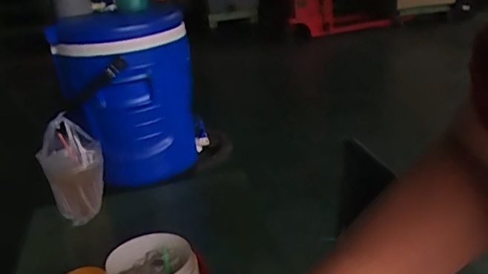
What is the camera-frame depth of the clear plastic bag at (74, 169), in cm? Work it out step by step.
Opposite edges: (54, 118), (95, 215)
Physical span across the line of sight ≈ 22.2 cm
Span in the image = √((95 - 54)² + (215 - 118)²) = 105 px
Focal length ≈ 490 px
Distance from the camera = focal length · physical span / span in the image = 490 · 22.2 / 105 = 103.6 cm
